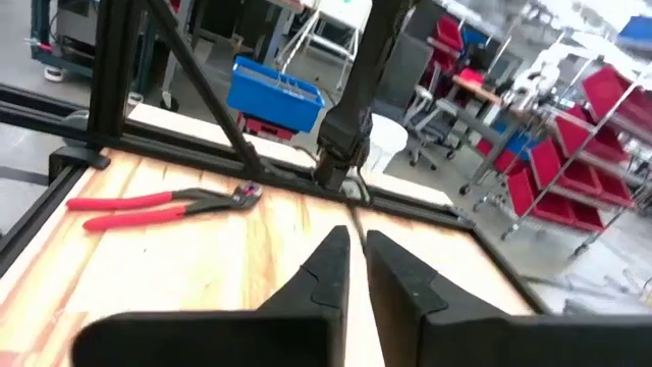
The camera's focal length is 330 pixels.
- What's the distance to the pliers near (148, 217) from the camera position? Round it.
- Approximately 15 inches.
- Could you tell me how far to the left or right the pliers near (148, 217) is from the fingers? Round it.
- Left by 9 inches.
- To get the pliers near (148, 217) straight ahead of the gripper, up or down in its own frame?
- Down.
